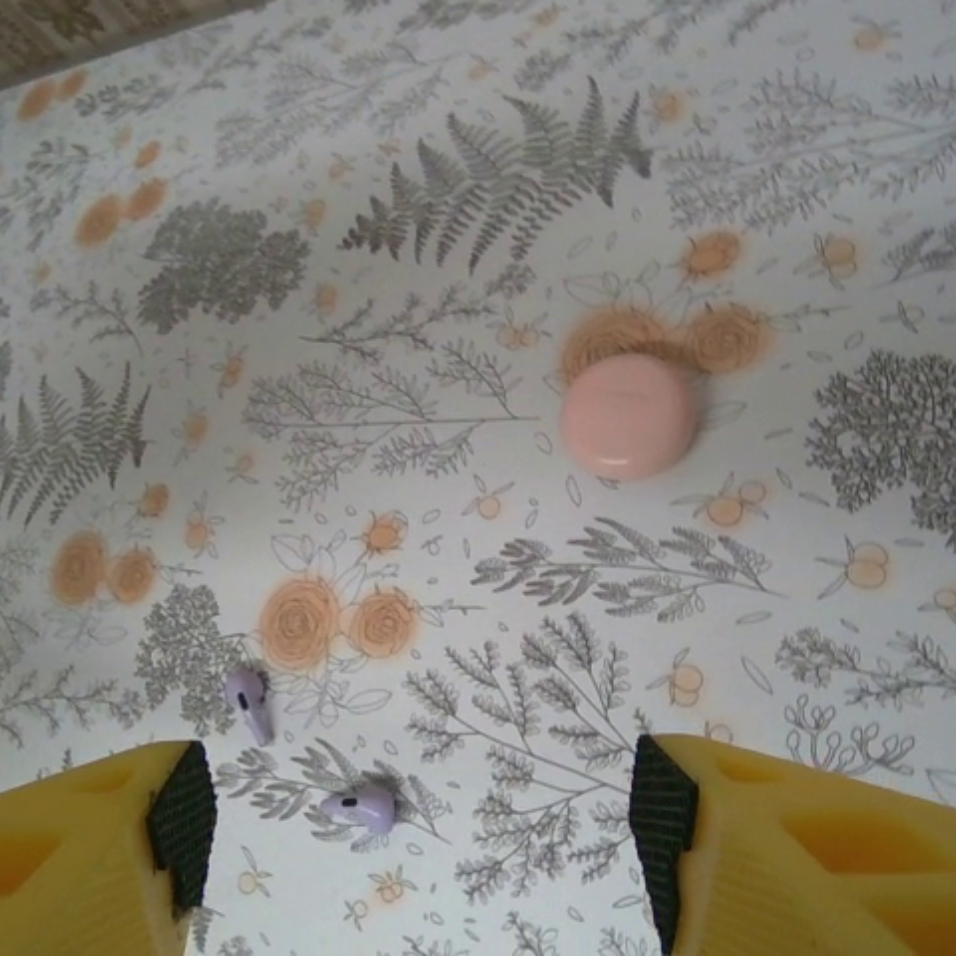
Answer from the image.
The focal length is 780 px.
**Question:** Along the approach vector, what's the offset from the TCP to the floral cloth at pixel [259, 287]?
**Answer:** Roughly 354 millimeters

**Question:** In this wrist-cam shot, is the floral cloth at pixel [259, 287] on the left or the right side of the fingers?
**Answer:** Left

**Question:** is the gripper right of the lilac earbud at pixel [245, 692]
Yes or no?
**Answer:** Yes

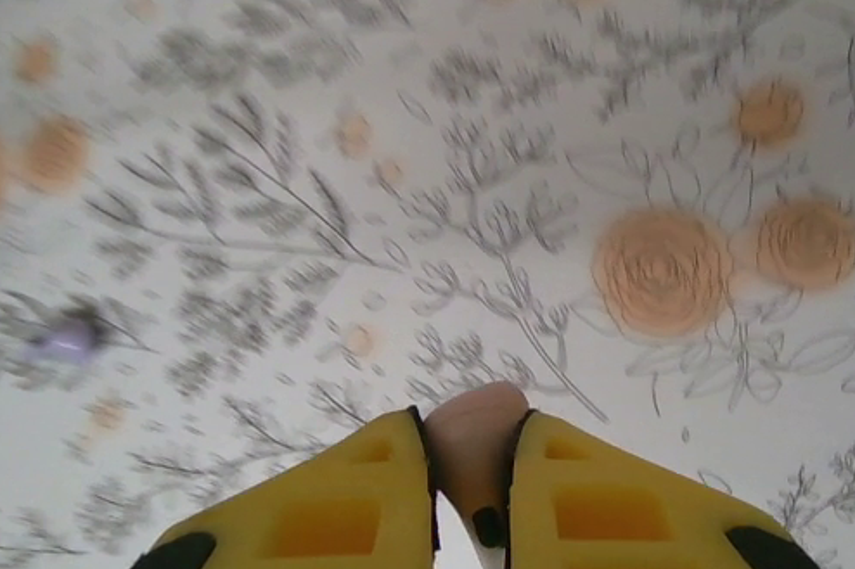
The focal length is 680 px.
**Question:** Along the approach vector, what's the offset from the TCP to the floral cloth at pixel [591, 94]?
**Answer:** Roughly 134 millimeters

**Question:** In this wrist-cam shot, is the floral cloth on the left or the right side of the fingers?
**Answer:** Right

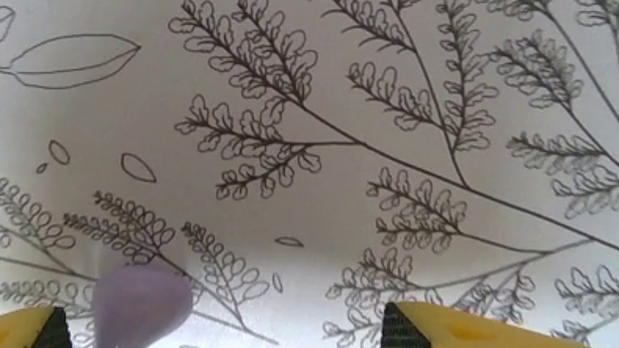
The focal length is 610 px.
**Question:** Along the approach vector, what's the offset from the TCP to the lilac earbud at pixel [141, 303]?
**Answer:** Roughly 11 millimeters

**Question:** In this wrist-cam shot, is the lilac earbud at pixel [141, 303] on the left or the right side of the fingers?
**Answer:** Left

